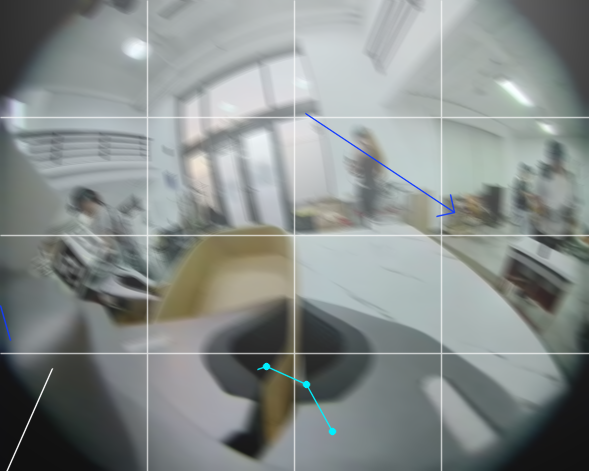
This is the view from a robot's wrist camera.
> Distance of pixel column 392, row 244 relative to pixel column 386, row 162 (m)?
2.57 m
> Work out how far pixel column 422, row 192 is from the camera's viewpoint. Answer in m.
2.07 m
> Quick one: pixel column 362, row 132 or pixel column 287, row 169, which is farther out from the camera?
pixel column 287, row 169
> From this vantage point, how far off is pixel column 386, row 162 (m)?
2.12 m
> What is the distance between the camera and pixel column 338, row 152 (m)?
2.26 m
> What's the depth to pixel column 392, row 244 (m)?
0.38 m
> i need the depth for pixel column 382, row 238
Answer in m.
0.34 m
